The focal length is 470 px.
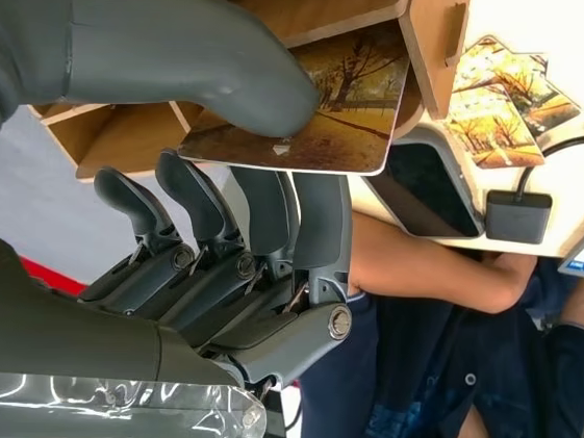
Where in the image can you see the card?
(352, 121)

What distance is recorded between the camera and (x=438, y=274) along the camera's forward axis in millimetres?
450

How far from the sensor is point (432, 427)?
0.467 m

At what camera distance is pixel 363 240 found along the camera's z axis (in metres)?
0.438

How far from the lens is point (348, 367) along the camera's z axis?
0.487m

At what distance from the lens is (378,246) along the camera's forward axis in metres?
0.438
